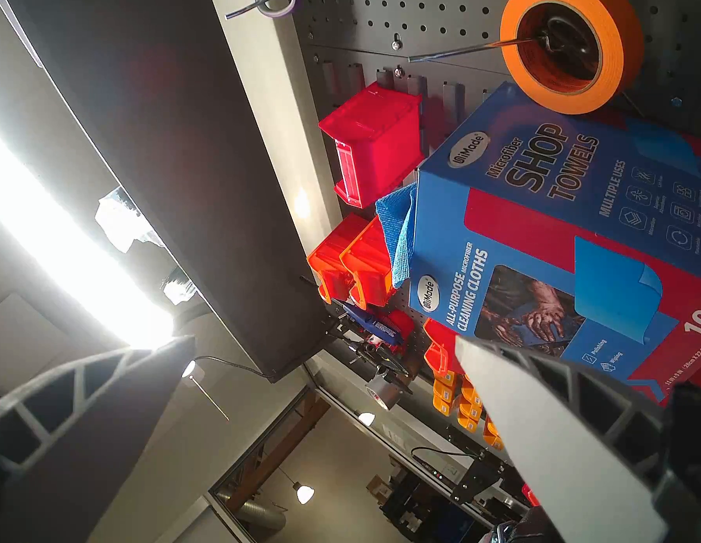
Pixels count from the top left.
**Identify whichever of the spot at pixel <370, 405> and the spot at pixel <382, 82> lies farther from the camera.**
spot at pixel <370, 405>

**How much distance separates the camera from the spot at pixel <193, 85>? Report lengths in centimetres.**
61.4

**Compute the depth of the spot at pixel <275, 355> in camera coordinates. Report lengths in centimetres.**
116.1

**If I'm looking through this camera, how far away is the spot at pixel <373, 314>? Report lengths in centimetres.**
81.6

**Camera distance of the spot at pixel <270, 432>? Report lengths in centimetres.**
280.0

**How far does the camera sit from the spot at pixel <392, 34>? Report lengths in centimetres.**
42.6

